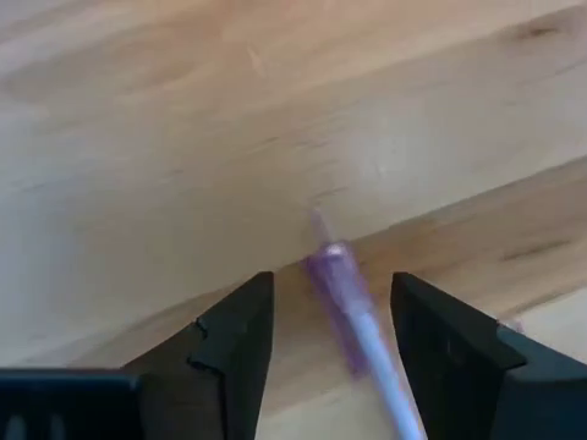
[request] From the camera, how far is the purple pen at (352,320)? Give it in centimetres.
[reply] 12.4
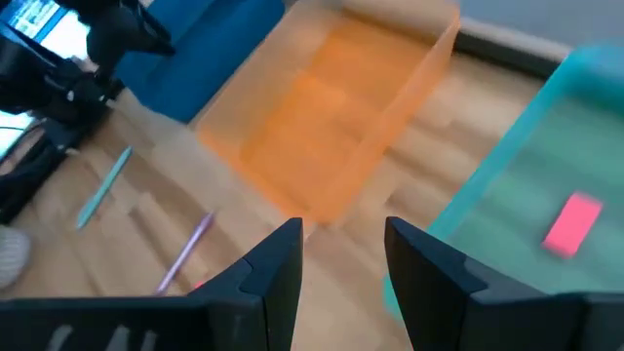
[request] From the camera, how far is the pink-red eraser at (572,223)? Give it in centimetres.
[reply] 25.3
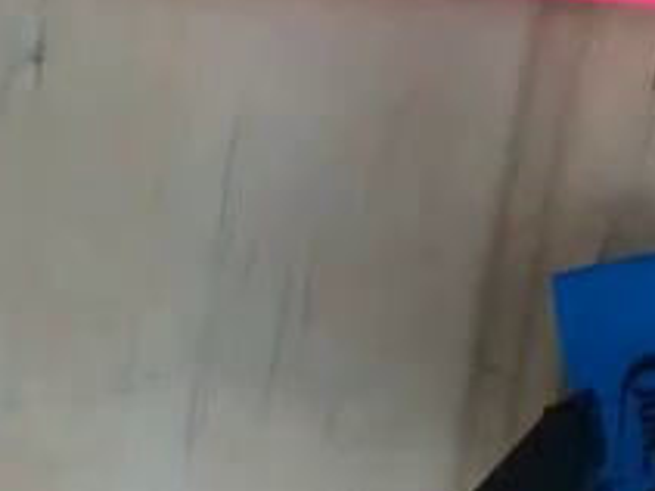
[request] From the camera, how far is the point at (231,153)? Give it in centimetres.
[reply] 11.3
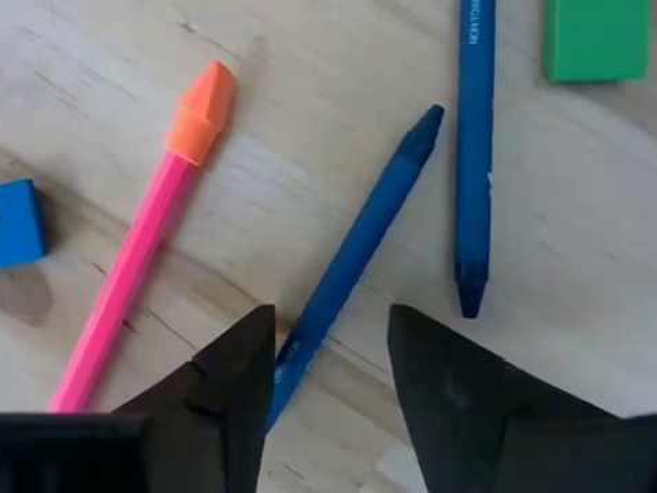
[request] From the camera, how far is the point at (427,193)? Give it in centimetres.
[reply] 9.9
